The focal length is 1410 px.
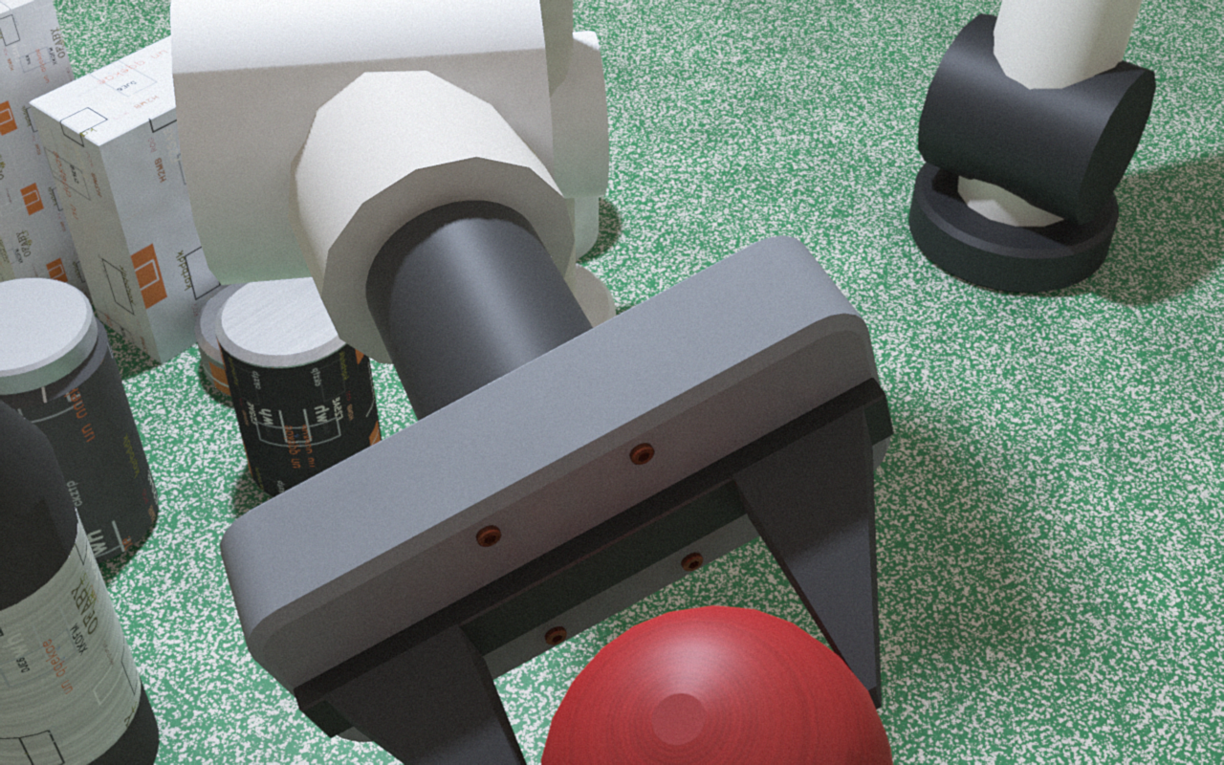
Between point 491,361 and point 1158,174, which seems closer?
point 491,361

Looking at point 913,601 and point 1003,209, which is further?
point 1003,209

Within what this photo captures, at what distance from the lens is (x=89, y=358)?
0.67 metres

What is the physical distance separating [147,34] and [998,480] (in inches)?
30.00

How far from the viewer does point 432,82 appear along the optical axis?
0.35 metres

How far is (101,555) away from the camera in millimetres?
727

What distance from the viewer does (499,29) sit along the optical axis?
0.36 metres

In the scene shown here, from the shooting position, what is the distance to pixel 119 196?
76.6cm

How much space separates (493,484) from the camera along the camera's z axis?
0.27 metres

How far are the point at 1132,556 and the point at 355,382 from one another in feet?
1.37

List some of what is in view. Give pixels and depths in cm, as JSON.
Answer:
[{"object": "can", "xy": [294, 383], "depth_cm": 70.1}]

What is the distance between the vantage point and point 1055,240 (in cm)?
88.6

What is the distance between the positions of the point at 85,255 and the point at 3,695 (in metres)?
0.35

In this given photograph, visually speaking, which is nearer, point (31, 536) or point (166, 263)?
point (31, 536)

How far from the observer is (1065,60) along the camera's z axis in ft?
2.70

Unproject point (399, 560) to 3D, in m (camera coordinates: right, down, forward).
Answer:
(-0.041, 0.034, 0.271)

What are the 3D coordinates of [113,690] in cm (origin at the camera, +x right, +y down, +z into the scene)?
(-21.2, 13.1, 60.0)

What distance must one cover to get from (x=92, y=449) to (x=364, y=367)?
0.14m
